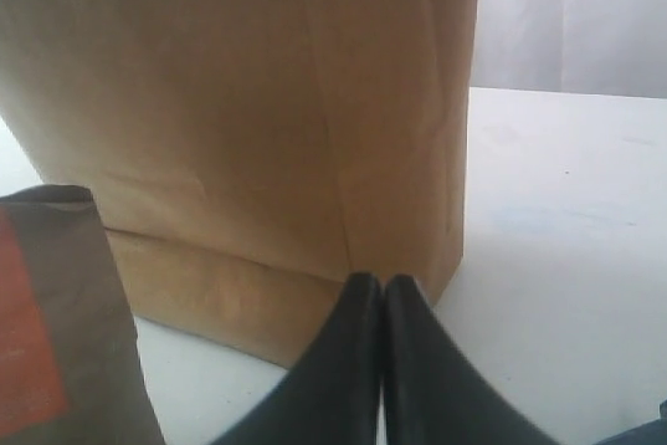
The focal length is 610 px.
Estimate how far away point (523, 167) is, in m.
0.562
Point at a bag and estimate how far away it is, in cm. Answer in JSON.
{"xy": [232, 72], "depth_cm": 26.5}
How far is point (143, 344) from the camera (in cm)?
40.3
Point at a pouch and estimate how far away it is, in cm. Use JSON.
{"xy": [45, 358], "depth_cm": 23.2}
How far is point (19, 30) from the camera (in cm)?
30.1
